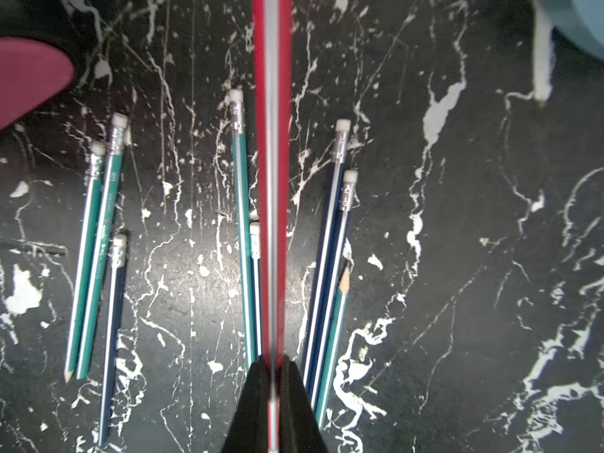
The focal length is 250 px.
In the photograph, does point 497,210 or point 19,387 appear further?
point 19,387

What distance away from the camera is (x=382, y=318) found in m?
0.17

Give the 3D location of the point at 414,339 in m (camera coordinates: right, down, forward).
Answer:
(0.073, 0.070, 0.175)

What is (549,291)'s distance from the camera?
165 mm

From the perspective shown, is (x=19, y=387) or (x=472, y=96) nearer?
(x=472, y=96)

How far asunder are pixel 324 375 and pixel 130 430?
17.7 centimetres

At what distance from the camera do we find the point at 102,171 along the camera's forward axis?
0.447 feet

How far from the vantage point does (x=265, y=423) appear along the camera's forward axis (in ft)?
0.20

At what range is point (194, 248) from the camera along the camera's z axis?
154 millimetres

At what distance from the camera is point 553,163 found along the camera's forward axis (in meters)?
0.14

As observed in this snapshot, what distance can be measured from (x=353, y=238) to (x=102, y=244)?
155 mm

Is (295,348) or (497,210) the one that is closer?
(497,210)

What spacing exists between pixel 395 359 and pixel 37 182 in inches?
9.95

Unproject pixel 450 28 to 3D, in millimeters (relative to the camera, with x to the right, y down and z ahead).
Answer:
(67, -84, 125)

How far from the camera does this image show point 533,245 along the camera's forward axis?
6.16 inches

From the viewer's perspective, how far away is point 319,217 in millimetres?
149

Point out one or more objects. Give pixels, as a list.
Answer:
- red pencil (272, 118)

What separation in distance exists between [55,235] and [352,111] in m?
0.20
